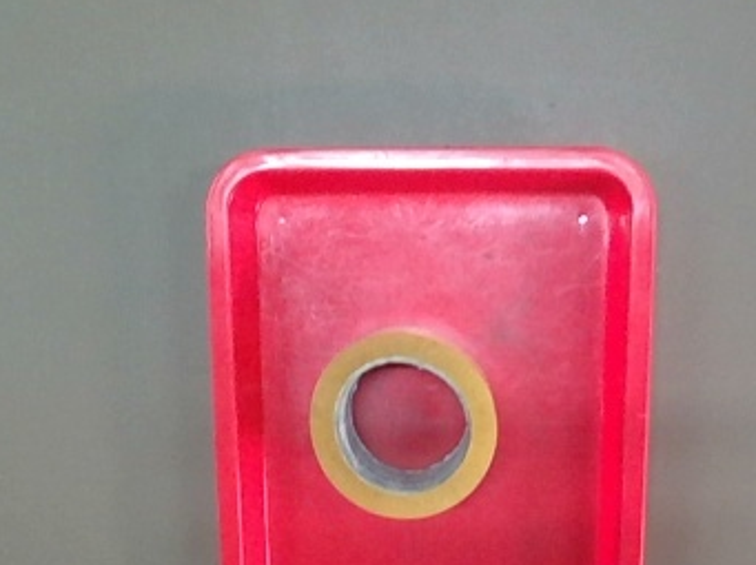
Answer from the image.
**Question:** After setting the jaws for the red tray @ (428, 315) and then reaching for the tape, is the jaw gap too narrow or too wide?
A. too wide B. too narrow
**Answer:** A. too wide

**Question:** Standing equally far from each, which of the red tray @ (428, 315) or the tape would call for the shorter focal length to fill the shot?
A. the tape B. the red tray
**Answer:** B. the red tray

